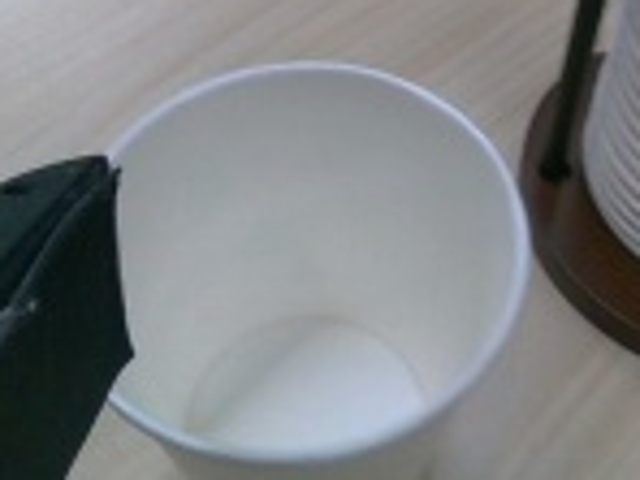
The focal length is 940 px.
> If I drew a straight line from point [49, 58] to the cup located at [322, 287], how long would it be? (Unit: cm) Round it. Say it as you would aloud.
twelve centimetres
> depth of the cup located at [322, 287]
(Unit: cm) Round it. Say it as you would aloud.
twenty-two centimetres
> What's the distance to point [382, 322] from the camera position? (Unit: cm) Round it. Say it as you would aloud.
twenty-two centimetres
> Which is nearer to the camera, would you say: point [637, 361] or point [71, 32]?
point [637, 361]
> In this picture, how far from the camera is point [49, 58]? (Unit: cm) Round it. Say it as you would aloud.
twenty-eight centimetres
